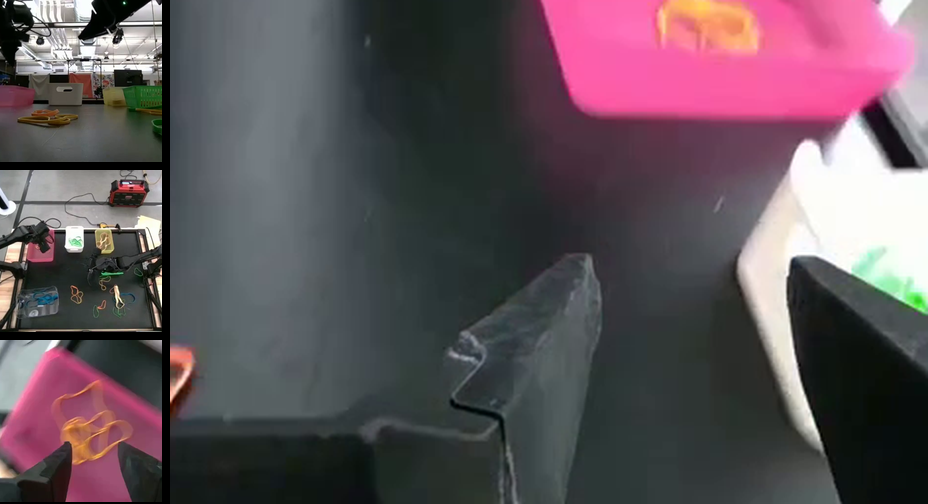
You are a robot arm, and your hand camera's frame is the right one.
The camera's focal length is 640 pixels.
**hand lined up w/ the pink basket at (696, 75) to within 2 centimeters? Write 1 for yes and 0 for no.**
0

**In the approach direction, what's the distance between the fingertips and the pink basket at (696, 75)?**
Estimated 30.2 centimeters.

